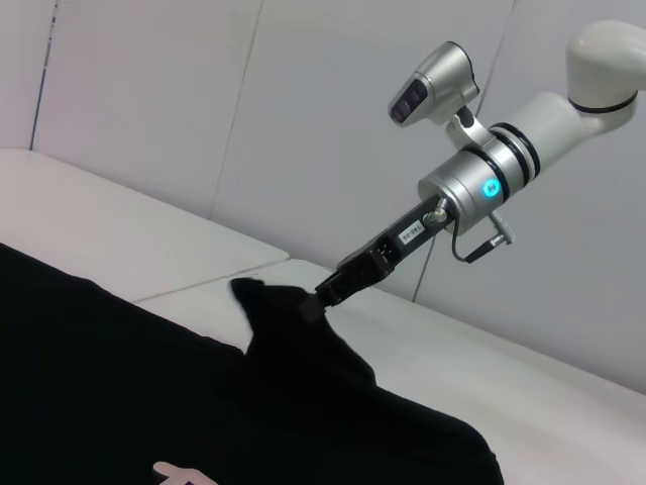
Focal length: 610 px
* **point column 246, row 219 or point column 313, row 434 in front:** point column 313, row 434
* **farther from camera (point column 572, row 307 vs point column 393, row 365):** point column 572, row 307
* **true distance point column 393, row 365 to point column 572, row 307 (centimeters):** 34.6
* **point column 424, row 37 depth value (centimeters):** 89.7
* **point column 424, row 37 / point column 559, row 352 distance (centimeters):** 49.0
